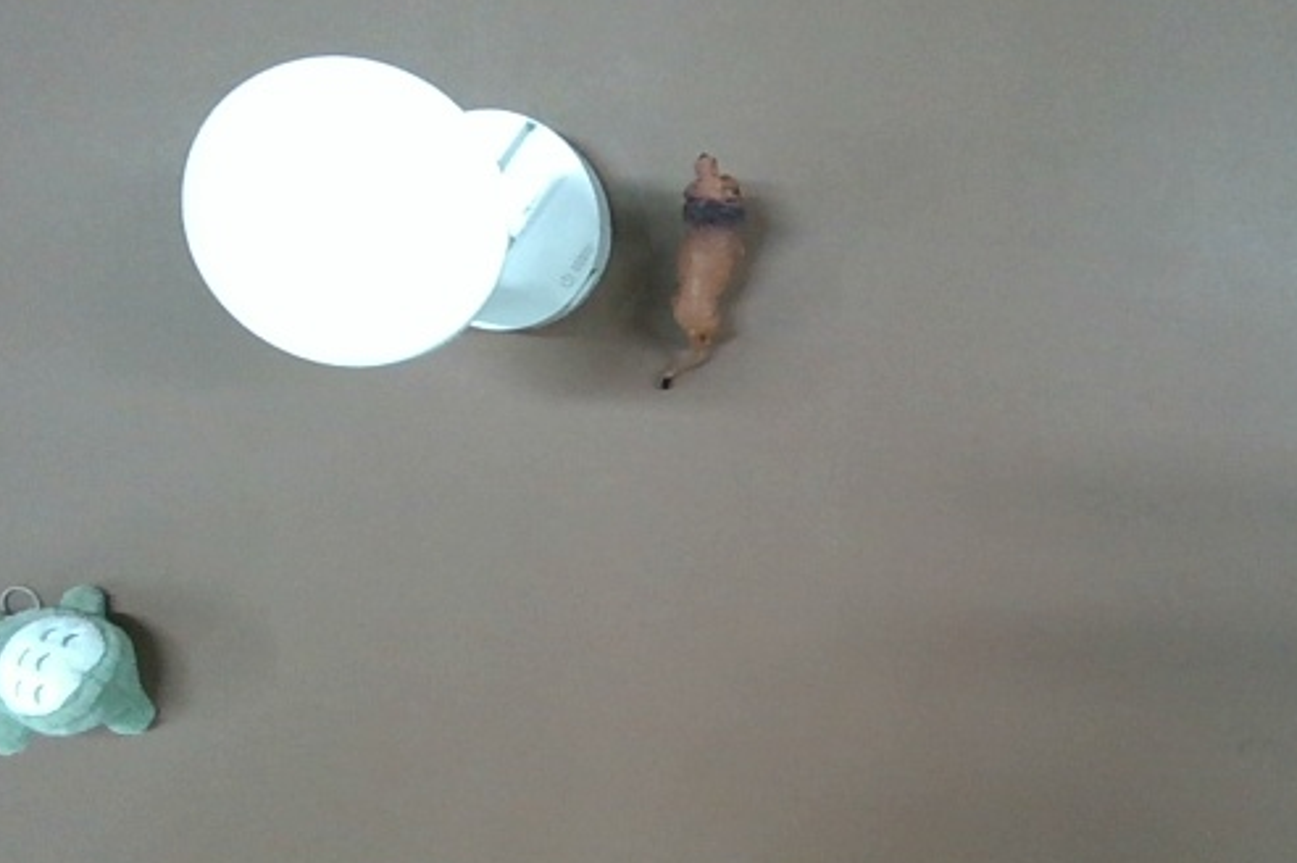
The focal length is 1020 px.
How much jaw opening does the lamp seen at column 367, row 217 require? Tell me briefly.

Looks like 111 mm.

